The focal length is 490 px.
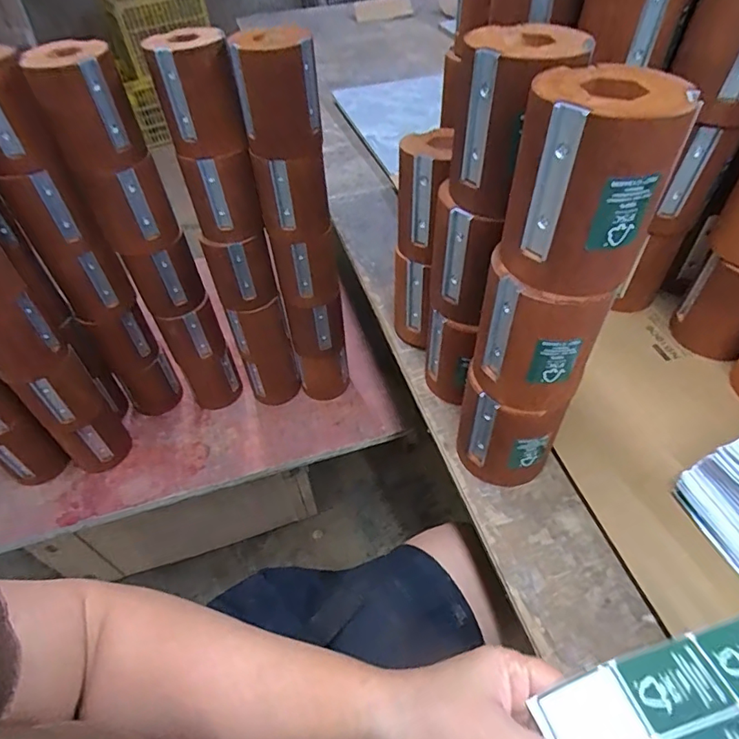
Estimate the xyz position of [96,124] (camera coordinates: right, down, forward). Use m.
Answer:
(-0.280, -0.251, 0.506)

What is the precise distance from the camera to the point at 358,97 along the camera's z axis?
1.085 metres

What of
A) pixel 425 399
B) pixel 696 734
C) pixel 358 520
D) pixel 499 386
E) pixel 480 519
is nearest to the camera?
pixel 696 734

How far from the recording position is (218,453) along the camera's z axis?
74.3 cm

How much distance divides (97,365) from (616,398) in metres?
0.665

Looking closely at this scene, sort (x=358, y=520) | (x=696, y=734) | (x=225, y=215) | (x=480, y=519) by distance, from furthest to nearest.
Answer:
(x=358, y=520)
(x=225, y=215)
(x=480, y=519)
(x=696, y=734)

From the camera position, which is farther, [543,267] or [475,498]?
[475,498]

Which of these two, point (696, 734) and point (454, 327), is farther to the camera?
point (454, 327)

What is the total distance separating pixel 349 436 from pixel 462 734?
0.518 metres

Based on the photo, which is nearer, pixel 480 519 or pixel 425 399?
pixel 480 519

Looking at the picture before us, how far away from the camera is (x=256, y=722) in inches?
9.81

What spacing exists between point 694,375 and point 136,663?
51.6 centimetres

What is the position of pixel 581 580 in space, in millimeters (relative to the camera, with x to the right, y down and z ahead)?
(160, 159, 372)

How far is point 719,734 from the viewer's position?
22.3cm

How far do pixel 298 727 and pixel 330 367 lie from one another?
0.558 meters

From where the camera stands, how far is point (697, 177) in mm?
433

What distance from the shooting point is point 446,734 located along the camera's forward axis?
9.03 inches

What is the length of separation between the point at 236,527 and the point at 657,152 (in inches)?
39.78

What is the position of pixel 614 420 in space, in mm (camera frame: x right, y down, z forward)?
(220, 46, 445)

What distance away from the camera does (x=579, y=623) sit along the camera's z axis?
35.0 cm

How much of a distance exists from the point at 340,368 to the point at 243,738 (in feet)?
1.831

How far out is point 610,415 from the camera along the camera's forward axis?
44.7 cm

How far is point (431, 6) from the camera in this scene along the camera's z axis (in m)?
1.574
